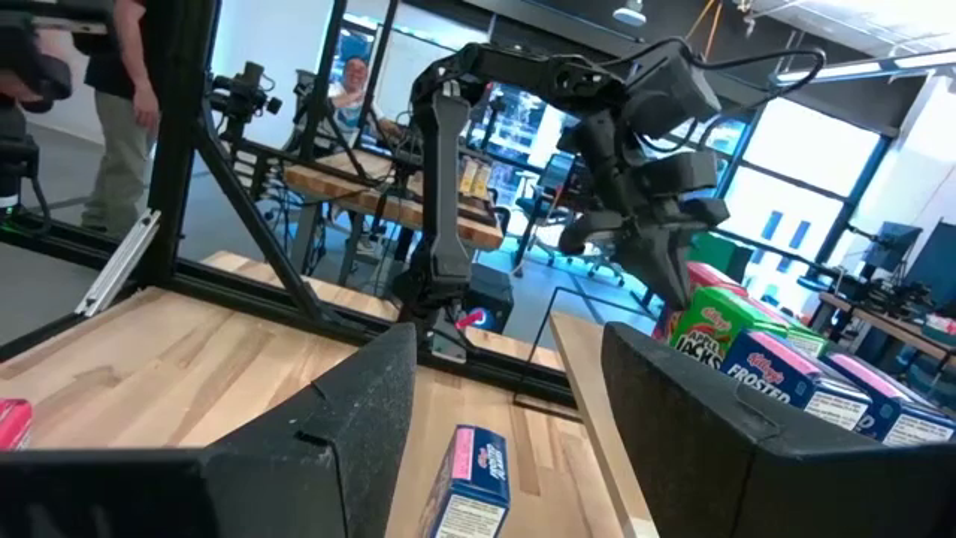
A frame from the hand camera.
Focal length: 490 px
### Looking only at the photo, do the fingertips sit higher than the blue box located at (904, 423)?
yes

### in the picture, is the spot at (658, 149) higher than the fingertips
yes

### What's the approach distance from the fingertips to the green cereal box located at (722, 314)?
27.9 centimetres

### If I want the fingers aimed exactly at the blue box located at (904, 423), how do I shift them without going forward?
right: 24.9 centimetres, down: 13.7 centimetres

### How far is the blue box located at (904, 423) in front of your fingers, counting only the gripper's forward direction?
14.2 centimetres

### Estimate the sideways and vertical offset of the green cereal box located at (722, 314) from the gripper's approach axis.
right: 20.2 centimetres, down: 13.2 centimetres

